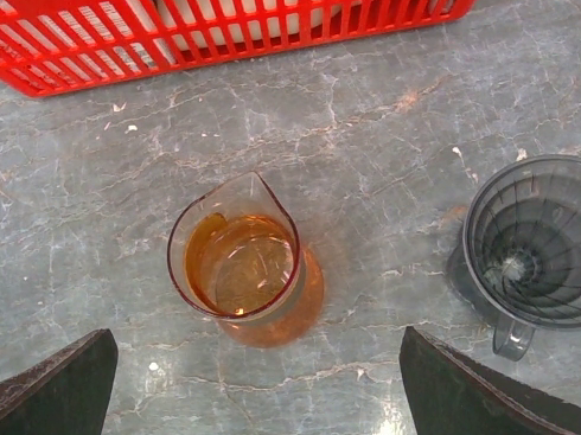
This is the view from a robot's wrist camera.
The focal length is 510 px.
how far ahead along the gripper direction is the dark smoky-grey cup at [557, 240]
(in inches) 6.1in
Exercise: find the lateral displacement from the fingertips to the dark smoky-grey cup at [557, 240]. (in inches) 7.9in to the right
